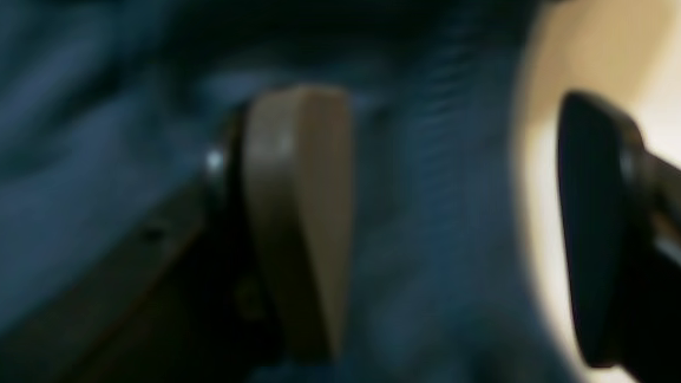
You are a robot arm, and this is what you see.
distance the spot at (x=310, y=63) and the spot at (x=261, y=206)
A) 58 mm
B) 90 mm
B)

How far off is the spot at (x=267, y=32) from whoever took this picture?
A) 162 mm
B) 323 mm
A)

Determine the distance from the spot at (x=37, y=273) to the spot at (x=117, y=99).
A) 45 mm
B) 7 mm
C) 24 mm
D) 13 mm
A)

Can you measure the spot at (x=502, y=6) to the spot at (x=482, y=331)?
A) 42 mm
B) 84 mm
B)

The spot at (x=117, y=99) closer than 200 mm to the lens?
A) No
B) Yes
B)

Can you tell if the spot at (x=310, y=63) is more than 300 mm away from the camera?
A) No
B) Yes
A)

Say which is nearer to the lens: the spot at (x=261, y=206) or the spot at (x=502, y=6).
A) the spot at (x=502, y=6)
B) the spot at (x=261, y=206)
B)

Please verify whether the lens is less than 360 mm from the spot at (x=37, y=273).
A) Yes
B) No
A)

